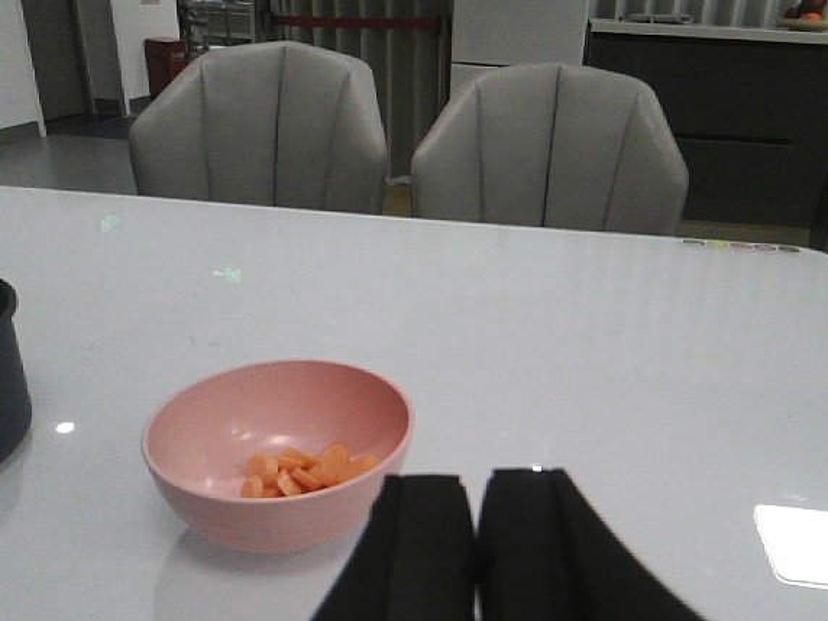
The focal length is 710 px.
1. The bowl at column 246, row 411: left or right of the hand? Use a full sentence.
With the gripper as reference, the bowl at column 246, row 411 sits to the left.
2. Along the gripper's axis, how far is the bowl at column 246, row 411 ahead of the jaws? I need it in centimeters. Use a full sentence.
Looking down the gripper's axis, the fingertips are behind the bowl at column 246, row 411 by 27.3 cm.
